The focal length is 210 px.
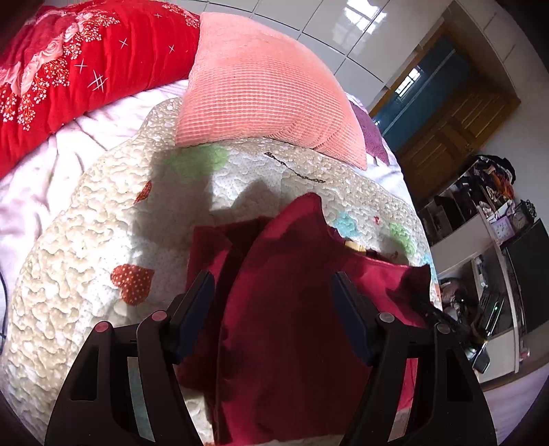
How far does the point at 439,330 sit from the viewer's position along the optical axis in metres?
0.062

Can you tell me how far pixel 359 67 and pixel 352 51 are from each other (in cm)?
15.9

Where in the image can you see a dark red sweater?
(291,308)

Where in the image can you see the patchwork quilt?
[85, 247]

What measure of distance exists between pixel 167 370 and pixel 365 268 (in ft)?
0.915

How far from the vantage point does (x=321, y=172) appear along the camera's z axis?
393mm

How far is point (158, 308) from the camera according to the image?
0.166 meters

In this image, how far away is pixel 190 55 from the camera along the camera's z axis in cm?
32.2

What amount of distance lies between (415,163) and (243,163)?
9.492 ft

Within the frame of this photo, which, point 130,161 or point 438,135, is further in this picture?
point 438,135

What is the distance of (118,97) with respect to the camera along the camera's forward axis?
25.5 cm

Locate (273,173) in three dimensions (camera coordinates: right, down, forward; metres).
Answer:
(0.003, -0.078, 0.318)

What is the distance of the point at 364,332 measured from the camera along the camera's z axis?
68mm

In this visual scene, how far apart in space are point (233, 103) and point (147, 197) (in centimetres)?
16.7

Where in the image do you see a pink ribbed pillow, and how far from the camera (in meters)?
(263, 89), 0.262 meters

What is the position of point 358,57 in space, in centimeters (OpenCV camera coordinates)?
(73.2, -140.2, 124.9)

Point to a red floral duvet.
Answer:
(68, 61)

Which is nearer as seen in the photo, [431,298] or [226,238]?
[226,238]

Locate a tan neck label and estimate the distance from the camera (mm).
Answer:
(354, 245), 310 mm

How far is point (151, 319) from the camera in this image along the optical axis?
6.8cm

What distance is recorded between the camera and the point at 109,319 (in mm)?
136

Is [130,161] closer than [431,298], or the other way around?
[130,161]
